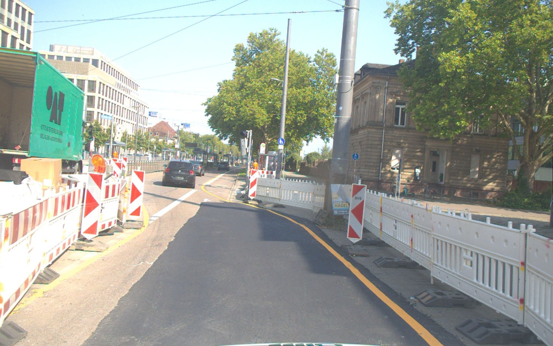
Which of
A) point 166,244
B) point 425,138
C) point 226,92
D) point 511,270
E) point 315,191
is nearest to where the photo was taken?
point 511,270

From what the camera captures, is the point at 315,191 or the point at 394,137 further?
the point at 394,137

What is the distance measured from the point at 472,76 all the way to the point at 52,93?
2617 cm

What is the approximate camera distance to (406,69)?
4291 cm

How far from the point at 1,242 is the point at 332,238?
27.4 ft

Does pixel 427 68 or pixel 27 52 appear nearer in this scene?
pixel 27 52

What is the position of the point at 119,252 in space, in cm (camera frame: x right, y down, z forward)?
(-281, 136, 810)

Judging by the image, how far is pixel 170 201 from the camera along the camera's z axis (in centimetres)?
1726

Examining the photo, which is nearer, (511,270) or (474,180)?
(511,270)

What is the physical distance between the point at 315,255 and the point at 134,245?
3.45 metres

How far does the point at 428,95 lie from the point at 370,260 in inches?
1062

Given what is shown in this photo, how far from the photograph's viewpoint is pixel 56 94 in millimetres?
13731

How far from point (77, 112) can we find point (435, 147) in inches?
1290

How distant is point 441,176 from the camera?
4253 cm

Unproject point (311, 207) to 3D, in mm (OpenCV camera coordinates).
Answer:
(1086, 1263, 16622)

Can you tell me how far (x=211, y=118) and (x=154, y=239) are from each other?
1941 inches

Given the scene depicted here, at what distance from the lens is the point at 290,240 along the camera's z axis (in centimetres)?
949

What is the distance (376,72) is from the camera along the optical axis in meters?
40.8

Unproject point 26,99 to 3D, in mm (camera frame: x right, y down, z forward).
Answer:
(-9546, -2537, 17437)

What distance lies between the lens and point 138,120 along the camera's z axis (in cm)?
3292

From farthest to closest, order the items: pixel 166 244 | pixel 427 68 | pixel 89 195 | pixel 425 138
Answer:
pixel 425 138
pixel 427 68
pixel 166 244
pixel 89 195

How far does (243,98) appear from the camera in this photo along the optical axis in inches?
2268

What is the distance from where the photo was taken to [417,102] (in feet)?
121
